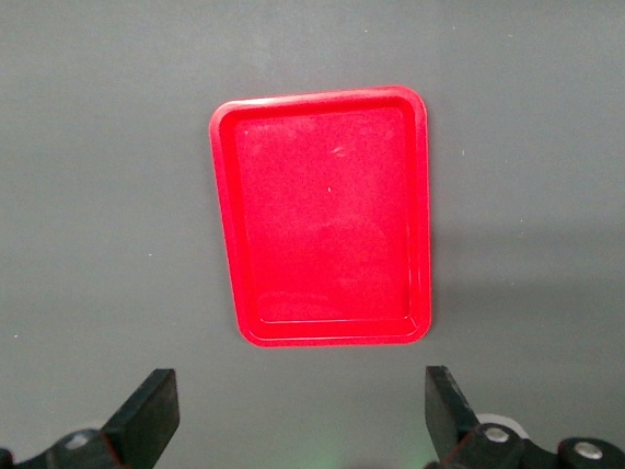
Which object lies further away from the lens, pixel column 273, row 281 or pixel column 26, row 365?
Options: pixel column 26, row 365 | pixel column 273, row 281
pixel column 26, row 365
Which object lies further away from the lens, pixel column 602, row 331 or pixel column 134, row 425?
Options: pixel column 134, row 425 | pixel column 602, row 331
pixel column 602, row 331
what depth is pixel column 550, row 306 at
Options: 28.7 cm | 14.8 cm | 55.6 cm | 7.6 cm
55.6 cm
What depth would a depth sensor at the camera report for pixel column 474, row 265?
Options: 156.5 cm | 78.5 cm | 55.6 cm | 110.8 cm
55.6 cm
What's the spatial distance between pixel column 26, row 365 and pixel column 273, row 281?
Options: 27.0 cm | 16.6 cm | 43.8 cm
43.8 cm
